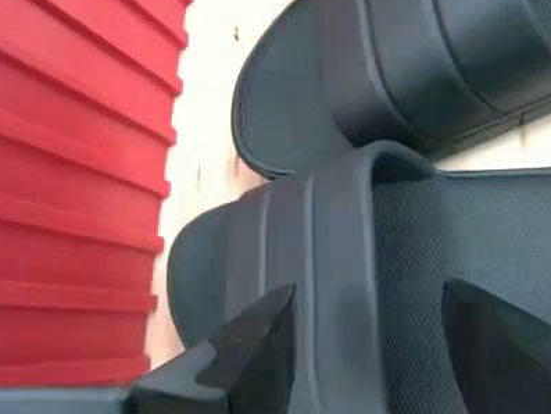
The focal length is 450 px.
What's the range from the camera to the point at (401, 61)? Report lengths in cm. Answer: 14.3
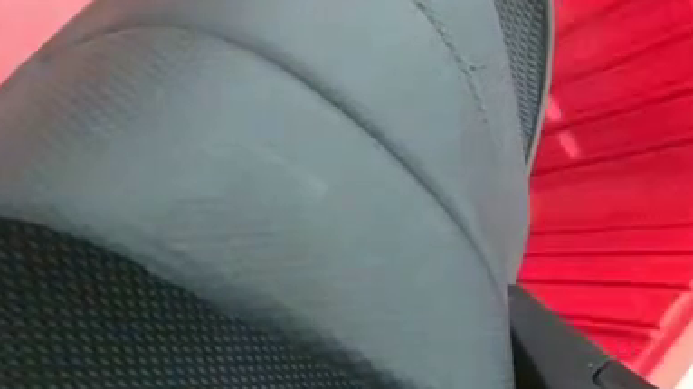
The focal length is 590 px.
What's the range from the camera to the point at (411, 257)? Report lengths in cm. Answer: 7.2
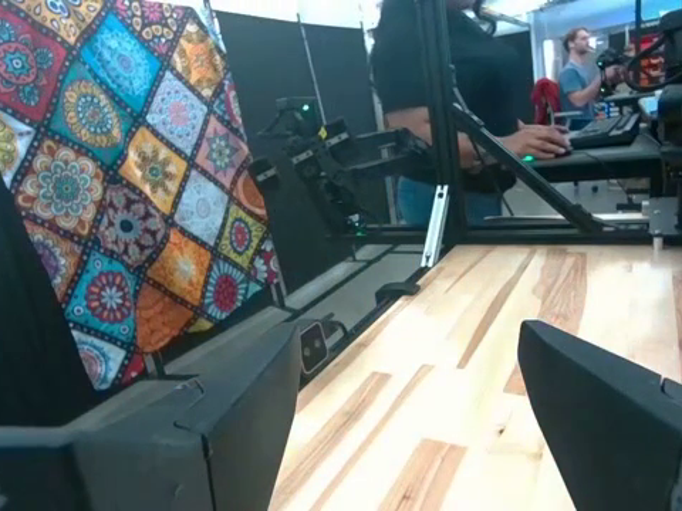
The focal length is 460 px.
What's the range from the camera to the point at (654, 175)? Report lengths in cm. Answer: 100.4
